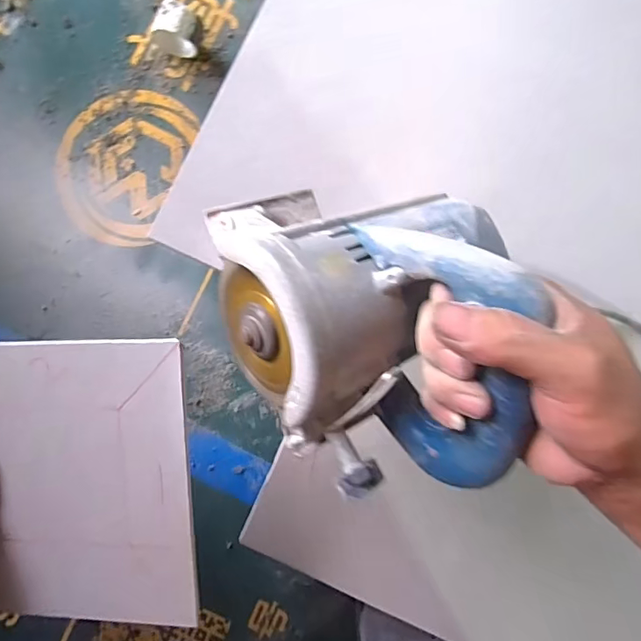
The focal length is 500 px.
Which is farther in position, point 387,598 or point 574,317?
point 387,598

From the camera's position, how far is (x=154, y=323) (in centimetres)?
49.4

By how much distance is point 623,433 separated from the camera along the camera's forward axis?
23.9cm

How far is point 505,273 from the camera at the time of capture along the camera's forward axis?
250mm

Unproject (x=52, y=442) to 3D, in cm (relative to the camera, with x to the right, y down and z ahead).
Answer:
(-19.2, 8.5, 34.1)

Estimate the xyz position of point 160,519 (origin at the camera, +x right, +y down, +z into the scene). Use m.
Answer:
(-0.114, 0.135, 0.350)

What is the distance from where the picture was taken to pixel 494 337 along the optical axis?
0.755ft

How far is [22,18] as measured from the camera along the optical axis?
0.462m

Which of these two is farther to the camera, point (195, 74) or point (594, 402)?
point (195, 74)

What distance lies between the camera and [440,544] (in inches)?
19.60

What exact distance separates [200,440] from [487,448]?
30.8 centimetres

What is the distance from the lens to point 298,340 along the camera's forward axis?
0.877 feet

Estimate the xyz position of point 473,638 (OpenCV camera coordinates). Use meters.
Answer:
(0.122, 0.266, 0.490)

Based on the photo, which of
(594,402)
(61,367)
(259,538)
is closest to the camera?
(594,402)

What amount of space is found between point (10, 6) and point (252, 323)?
18.42 inches

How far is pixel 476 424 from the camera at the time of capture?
0.922ft

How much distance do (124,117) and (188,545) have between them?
0.409 m

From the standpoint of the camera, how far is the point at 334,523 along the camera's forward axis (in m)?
0.484

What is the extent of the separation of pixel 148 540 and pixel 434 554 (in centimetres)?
26.7

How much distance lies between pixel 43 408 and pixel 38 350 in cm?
4.1

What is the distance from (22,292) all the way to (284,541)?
0.343 m

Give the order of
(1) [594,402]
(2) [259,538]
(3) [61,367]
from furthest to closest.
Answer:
(2) [259,538] > (3) [61,367] > (1) [594,402]

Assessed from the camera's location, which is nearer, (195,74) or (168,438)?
(168,438)
